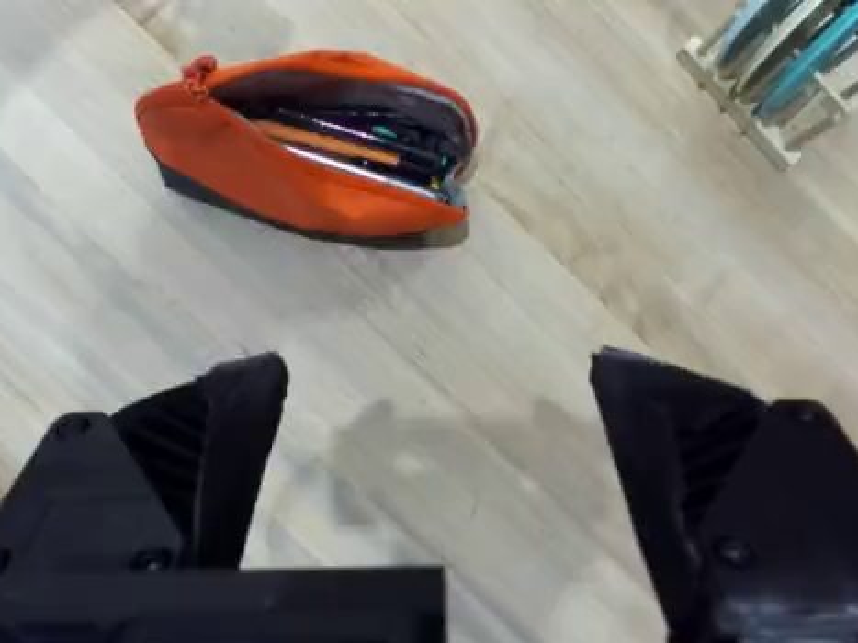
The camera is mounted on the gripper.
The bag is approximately 118 mm in width.
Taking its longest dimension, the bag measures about 226 mm.
